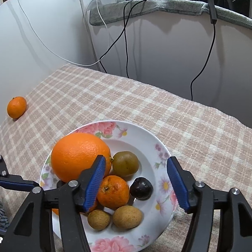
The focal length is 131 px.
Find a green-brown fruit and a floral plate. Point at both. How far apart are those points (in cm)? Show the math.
Green-brown fruit: pixel (125, 163), depth ≈ 14.5 cm
Floral plate: pixel (151, 152), depth ≈ 15.8 cm
Offset across the image ≈ 3.3 cm
Depth offset = 15.8 − 14.5 = 1.3 cm
Distance = √(offset across the image² + depth offset²) = √(3.3² + 1.3²) = 3.5 cm
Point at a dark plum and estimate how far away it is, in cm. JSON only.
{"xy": [141, 188], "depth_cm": 13.0}
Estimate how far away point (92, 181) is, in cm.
8.1
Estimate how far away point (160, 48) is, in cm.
34.3
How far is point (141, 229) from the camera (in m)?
0.103
